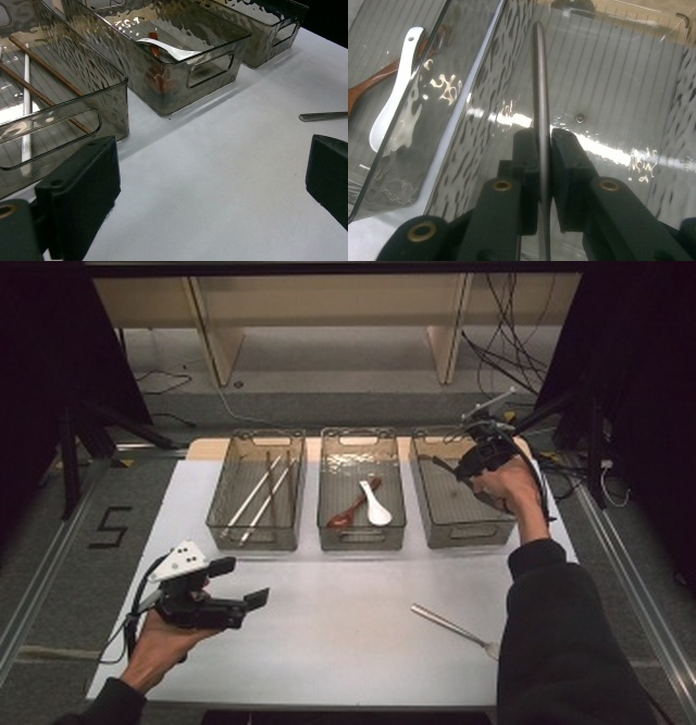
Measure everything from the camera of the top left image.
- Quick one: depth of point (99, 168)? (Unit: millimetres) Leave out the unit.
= 81
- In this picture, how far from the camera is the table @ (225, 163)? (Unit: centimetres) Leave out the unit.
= 25.7
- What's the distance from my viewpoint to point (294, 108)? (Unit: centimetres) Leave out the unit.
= 33.2
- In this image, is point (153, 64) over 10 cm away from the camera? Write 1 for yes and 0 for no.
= 1
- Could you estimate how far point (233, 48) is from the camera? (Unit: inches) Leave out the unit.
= 11.7
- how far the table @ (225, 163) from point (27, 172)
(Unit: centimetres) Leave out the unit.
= 18.7
